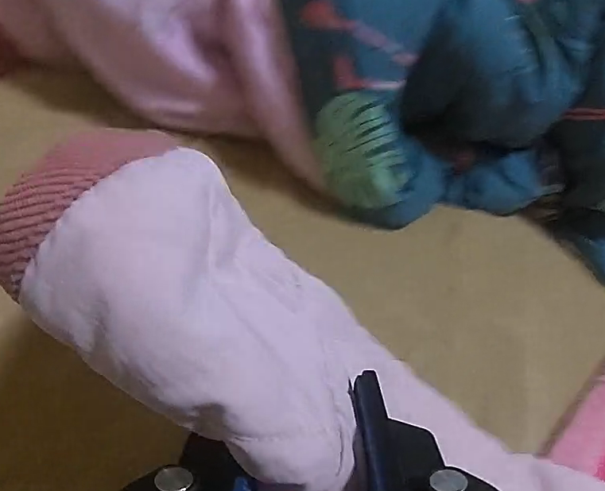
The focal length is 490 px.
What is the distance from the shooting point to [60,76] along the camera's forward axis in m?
0.460

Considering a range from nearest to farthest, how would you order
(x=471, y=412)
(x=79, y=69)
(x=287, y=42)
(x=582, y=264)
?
1. (x=471, y=412)
2. (x=287, y=42)
3. (x=79, y=69)
4. (x=582, y=264)

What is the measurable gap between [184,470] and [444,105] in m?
0.471

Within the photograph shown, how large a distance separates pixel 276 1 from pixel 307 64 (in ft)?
0.214

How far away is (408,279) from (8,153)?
35.1cm

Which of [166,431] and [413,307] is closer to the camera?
[166,431]

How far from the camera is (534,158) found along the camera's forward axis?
1.789 feet

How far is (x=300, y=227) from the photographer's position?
40.6 cm

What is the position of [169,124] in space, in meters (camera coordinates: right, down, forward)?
(-0.125, -0.115, 0.439)

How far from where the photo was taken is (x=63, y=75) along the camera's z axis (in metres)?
0.464

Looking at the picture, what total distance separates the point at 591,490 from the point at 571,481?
0.016 m

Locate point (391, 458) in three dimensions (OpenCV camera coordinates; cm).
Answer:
(1.6, 3.8, 8.1)

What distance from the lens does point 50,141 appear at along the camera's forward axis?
0.373m

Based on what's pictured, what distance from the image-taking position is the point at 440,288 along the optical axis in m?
0.410

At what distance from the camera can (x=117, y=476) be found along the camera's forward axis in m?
0.202

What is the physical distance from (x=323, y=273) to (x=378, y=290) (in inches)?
1.86

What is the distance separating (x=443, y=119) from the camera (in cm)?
49.9

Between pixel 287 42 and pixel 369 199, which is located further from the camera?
pixel 369 199

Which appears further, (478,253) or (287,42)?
(478,253)

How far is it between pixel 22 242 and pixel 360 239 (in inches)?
14.30

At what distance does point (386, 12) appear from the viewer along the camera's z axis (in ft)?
1.185

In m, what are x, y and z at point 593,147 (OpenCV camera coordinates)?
(0.345, -0.121, 0.501)

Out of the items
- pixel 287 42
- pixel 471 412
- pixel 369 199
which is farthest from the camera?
pixel 369 199
